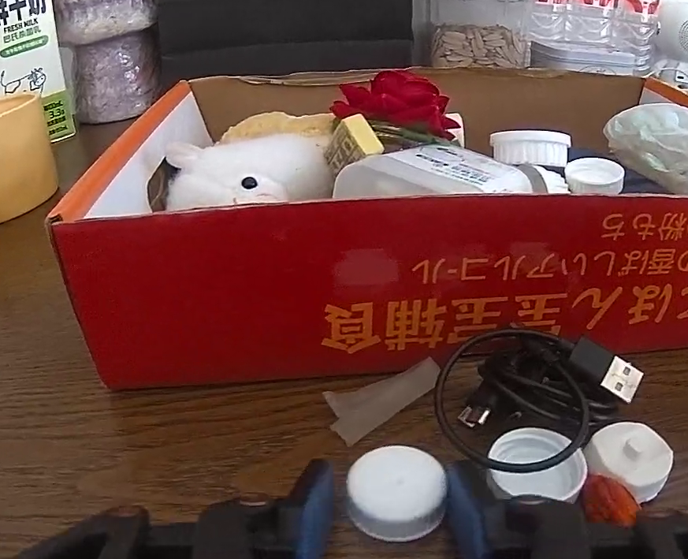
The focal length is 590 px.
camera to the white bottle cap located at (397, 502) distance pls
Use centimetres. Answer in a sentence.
It's 14.1 cm away.
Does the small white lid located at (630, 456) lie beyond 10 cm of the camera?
yes
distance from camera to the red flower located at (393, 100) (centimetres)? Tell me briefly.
About 26.2 cm from the camera.
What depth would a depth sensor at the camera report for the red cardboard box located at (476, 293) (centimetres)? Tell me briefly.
About 19.3 cm from the camera.
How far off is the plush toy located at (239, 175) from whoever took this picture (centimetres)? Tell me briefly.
Depth: 24.8 cm.
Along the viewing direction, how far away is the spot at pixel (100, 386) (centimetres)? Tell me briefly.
21.6 cm or so.
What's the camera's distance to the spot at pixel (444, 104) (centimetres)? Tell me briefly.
Estimated at 28.1 cm.
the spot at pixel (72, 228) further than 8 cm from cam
yes
